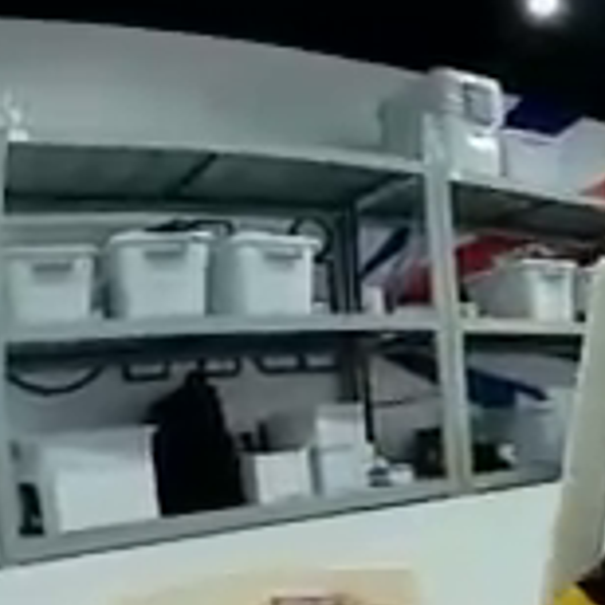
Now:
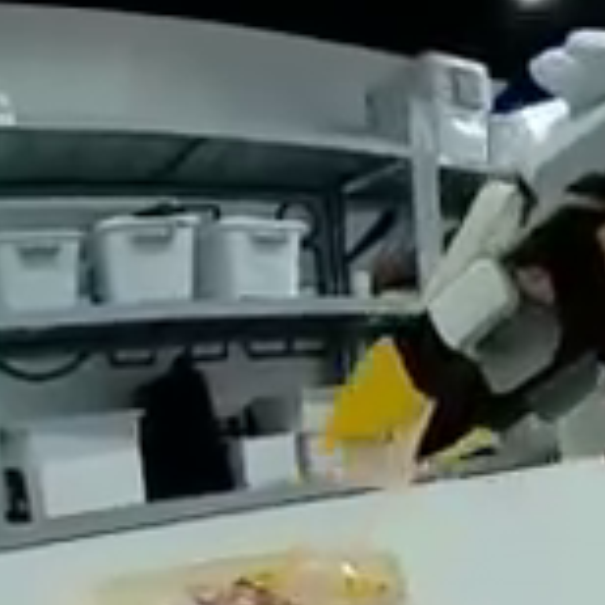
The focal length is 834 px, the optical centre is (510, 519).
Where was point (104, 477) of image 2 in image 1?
[117, 492]
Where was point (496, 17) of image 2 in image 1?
[504, 32]
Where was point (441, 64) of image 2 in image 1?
[453, 80]
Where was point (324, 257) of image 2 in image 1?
[336, 273]
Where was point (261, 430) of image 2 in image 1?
[274, 446]
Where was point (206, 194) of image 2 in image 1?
[219, 209]
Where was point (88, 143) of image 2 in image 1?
[101, 159]
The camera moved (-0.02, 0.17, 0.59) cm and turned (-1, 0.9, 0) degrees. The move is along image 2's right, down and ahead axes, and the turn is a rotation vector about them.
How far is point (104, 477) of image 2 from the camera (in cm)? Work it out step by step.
In image 1: (117, 492)
Lens distortion: too large to triangulate
Depth by eye ≈ 215.4 cm
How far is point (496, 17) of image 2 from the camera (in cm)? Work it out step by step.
In image 1: (504, 32)
Lens distortion: too large to triangulate
Depth by eye ≈ 343.3 cm
